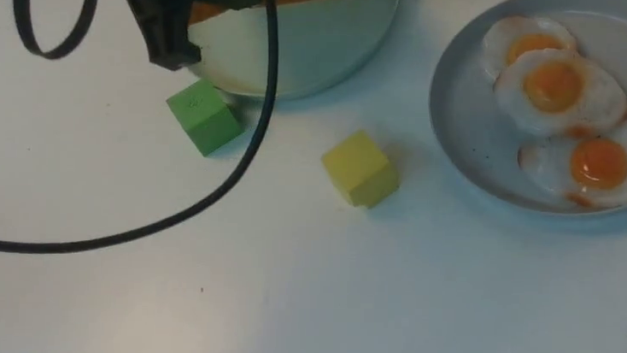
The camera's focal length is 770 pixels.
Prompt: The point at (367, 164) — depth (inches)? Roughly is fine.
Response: I'd say 20 in.

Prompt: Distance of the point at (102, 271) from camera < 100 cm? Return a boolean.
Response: true

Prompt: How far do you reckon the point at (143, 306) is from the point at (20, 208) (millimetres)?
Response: I get 138 mm.

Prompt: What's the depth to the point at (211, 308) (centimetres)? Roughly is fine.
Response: Roughly 51 cm from the viewpoint.

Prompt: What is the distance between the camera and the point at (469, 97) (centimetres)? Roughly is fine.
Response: Close to 54 cm.

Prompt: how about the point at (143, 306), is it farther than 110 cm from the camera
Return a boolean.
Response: false

